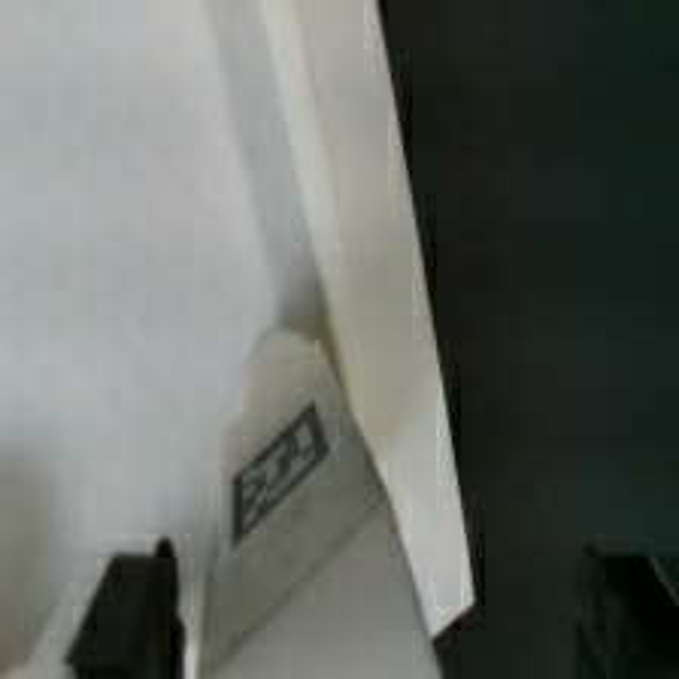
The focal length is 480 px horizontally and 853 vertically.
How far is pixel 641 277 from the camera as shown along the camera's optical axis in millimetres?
183

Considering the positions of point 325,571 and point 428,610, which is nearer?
point 325,571

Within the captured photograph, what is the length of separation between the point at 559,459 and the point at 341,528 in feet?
0.45

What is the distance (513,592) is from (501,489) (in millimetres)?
25

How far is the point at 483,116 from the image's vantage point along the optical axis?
6.46 inches

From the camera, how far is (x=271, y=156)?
0.15m

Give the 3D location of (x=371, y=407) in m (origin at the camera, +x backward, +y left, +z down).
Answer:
(-0.138, -0.008, 0.012)

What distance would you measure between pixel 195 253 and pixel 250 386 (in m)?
0.03

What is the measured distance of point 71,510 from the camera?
150 mm

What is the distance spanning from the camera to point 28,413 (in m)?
0.14

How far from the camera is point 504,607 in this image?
0.611ft

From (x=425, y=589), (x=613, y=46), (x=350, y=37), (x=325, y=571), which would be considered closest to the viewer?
(x=325, y=571)

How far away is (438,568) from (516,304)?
0.207 feet

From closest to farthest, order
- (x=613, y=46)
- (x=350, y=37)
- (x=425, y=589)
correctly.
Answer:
(x=350, y=37)
(x=425, y=589)
(x=613, y=46)

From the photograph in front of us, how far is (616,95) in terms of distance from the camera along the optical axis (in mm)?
173

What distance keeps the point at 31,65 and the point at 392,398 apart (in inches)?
4.54

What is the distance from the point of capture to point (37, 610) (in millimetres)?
151

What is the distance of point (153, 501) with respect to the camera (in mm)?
154

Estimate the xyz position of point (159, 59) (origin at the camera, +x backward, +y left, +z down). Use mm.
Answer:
(-141, 54, -46)

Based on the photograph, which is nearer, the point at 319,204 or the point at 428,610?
the point at 319,204

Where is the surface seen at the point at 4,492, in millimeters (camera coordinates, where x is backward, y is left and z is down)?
(-145, 103, 27)

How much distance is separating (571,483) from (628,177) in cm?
6.8

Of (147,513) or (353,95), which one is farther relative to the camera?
(147,513)
